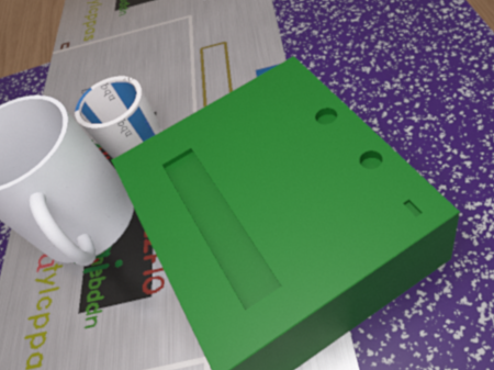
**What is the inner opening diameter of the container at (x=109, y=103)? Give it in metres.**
0.052

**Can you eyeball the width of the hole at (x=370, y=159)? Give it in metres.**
0.015

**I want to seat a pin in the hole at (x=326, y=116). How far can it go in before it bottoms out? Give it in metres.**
0.007

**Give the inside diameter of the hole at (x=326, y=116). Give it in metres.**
0.016

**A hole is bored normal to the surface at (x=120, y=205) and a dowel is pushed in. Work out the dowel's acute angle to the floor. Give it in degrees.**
0

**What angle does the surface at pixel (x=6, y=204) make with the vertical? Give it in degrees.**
0

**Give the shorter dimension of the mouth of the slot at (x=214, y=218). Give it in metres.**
0.024

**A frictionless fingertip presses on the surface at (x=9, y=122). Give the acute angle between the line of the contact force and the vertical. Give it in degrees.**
90

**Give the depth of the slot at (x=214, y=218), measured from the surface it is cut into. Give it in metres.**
0.005

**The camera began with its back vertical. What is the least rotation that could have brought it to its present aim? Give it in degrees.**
52

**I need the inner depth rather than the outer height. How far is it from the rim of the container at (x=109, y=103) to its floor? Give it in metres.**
0.061

